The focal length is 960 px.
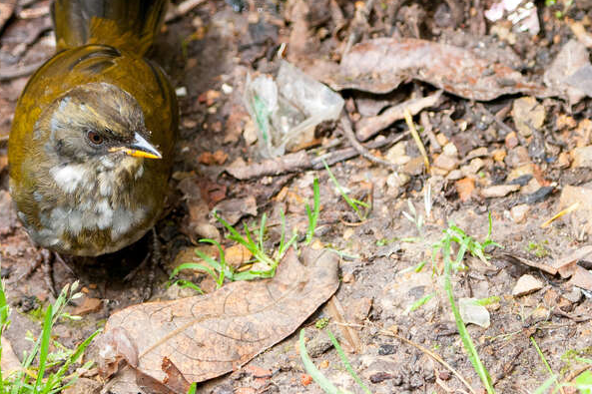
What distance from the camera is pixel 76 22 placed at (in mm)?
5100

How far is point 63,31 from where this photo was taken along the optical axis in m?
5.15

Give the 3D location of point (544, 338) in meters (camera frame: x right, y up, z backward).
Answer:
(0.91, -0.52, -3.54)

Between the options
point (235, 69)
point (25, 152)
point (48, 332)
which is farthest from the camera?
point (235, 69)

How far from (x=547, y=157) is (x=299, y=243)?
3.96 feet

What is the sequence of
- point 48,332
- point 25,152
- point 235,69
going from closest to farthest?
point 48,332
point 25,152
point 235,69

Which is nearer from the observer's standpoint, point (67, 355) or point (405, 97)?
point (67, 355)

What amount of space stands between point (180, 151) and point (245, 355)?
1653mm

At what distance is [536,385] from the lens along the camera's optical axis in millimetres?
3359

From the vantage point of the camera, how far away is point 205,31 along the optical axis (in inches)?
217

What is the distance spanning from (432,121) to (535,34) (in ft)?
2.40

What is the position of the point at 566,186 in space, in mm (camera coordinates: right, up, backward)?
(1185, 48, -4223)

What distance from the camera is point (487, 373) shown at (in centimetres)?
341

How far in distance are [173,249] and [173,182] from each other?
45 cm

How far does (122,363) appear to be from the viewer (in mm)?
3805

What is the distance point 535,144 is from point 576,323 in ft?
3.79

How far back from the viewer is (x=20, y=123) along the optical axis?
4.59 meters

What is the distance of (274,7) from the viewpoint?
549 centimetres

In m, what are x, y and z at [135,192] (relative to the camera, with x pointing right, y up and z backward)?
(-0.73, 0.02, -4.33)

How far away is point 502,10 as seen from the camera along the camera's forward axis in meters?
4.96

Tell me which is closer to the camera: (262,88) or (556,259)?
(556,259)

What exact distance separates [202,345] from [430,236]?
1.10 meters
